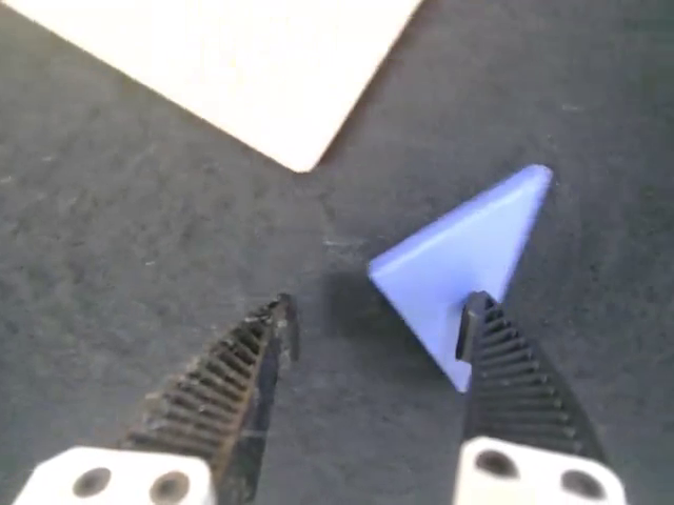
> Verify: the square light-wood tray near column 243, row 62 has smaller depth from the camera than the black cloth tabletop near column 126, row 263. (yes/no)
yes
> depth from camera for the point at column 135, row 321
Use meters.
~0.137 meters
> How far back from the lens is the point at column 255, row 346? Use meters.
~0.107 meters
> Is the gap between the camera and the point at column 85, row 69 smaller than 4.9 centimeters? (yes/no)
no
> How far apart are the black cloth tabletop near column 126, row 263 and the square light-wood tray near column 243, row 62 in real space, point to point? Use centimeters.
~6.3 centimeters
